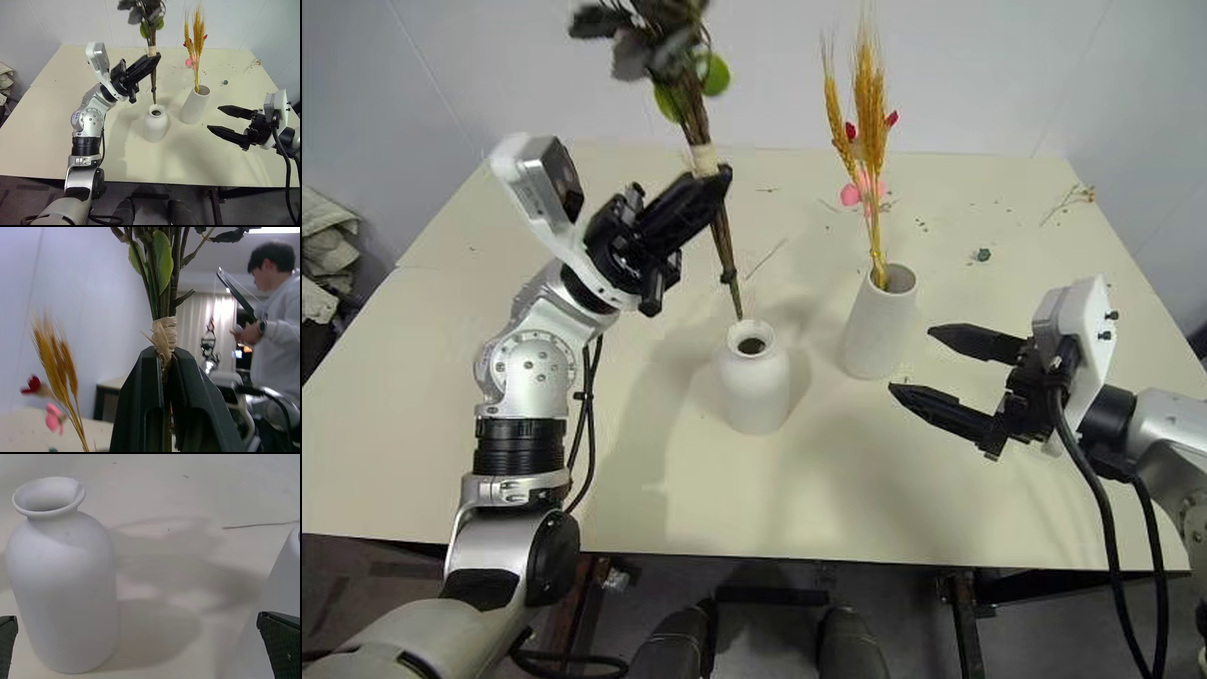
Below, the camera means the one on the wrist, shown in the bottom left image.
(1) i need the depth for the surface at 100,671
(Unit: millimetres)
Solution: 287 mm.
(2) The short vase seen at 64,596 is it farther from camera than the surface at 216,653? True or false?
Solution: False.
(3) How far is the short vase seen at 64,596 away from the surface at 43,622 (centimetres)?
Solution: 3.0 cm.
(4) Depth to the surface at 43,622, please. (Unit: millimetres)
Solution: 241 mm.
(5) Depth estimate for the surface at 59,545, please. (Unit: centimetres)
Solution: 21.7 cm.
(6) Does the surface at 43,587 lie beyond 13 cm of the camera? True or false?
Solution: True.
